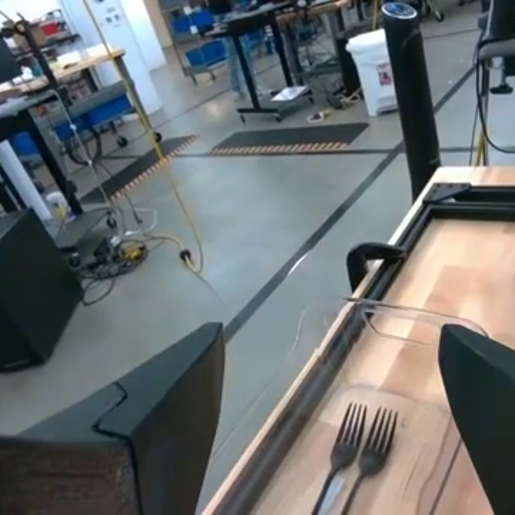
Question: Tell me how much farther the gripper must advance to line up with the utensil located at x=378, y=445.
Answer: 23.6 cm forward.

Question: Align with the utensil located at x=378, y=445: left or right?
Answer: It's right for the utensil located at x=378, y=445.

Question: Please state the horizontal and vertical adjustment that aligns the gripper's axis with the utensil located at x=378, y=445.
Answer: Move 6.6 cm right and 24.0 cm down.

